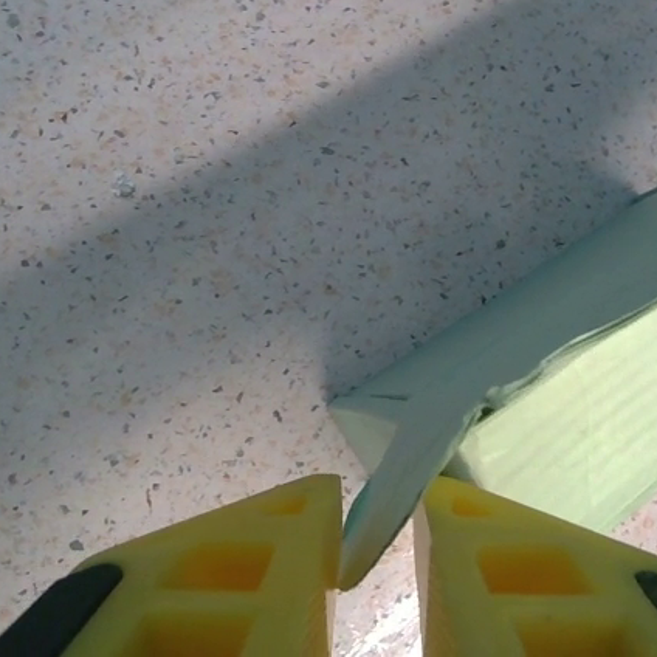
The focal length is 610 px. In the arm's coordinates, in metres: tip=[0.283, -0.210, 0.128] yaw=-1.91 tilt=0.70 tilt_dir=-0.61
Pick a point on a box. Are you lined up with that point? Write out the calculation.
Box: at (650, 378)
Going straight down, the gripper lands at: (375, 503)
Offset right in the picture ≈ 0.057 m
Offset up in the picture ≈ 0.020 m
Picture right, in the arm's axes = (cos(yaw), sin(yaw)) = (cos(-1.91), sin(-1.91)) = (-0.333, -0.943)
Picture up, in the arm's axes = (-sin(yaw), cos(yaw)) = (0.943, -0.333)
Move = offset right · picture right + offset up · picture up = 0.057 · (-0.333, -0.943) + 0.020 · (0.943, -0.333) = (0.000, -0.060) m
Goal = tip + move = (0.283, -0.210) + (0.000, -0.060) = (0.283, -0.270) m
Length of the move = √(0.000² + (-0.060)²) = 0.060 m
Lined up (within 0.02 m)? 0.060 ≥ 0.02, so no
